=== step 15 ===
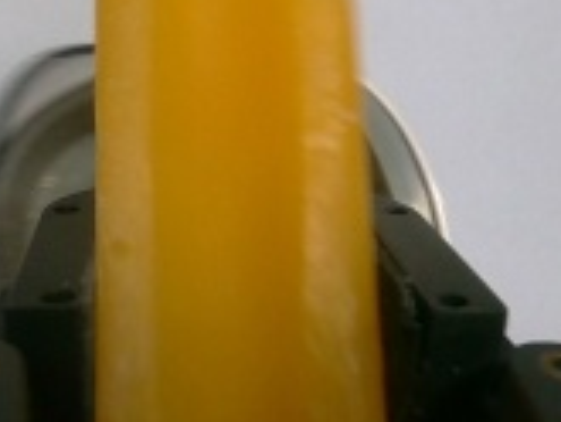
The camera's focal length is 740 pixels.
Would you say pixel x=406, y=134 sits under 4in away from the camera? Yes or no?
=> no
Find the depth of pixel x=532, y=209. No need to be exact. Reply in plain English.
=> About 8in.
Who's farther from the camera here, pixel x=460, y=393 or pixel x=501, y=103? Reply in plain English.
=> Looks like pixel x=501, y=103.
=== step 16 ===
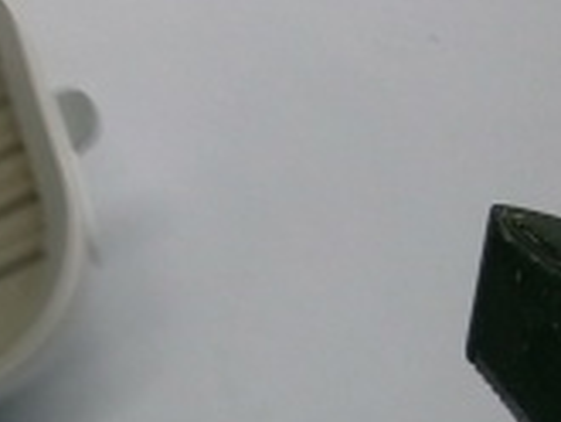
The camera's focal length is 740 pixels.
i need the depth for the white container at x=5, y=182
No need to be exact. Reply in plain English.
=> 8in.
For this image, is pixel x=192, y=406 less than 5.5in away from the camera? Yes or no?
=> no
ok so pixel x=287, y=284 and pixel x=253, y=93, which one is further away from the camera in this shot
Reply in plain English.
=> Pixel x=253, y=93 is the farther one.
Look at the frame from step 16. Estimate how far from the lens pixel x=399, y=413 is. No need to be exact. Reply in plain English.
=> It's about 9in away.
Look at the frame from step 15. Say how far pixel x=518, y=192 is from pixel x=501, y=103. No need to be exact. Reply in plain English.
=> About 1in, straight-line.
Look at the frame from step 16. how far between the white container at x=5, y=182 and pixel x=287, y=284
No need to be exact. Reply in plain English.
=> The distance is about 4in.
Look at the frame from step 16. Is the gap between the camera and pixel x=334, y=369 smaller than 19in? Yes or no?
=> yes
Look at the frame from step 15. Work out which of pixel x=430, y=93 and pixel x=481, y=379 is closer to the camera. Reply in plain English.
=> Pixel x=481, y=379 is closest.
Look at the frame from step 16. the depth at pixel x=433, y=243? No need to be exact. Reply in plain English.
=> Looks like 11in.
